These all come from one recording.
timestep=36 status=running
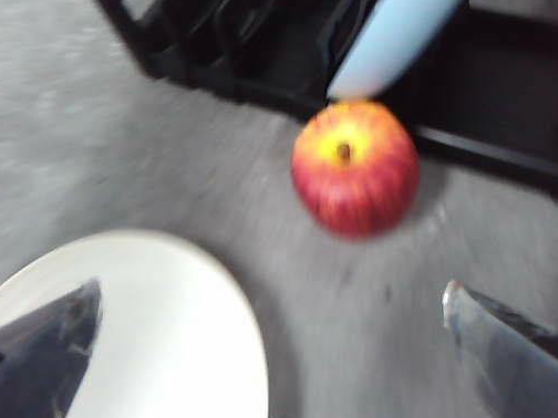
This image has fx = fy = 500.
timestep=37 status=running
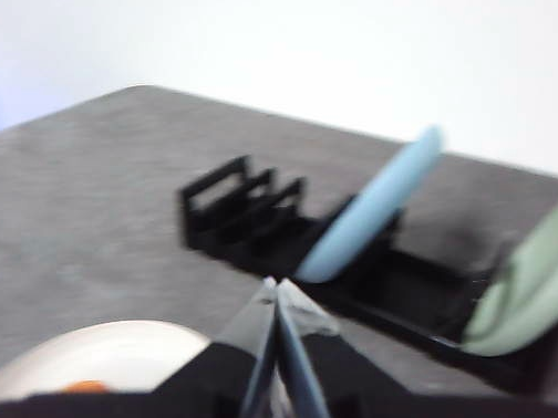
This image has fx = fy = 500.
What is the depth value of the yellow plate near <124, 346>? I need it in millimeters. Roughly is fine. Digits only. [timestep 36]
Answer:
298
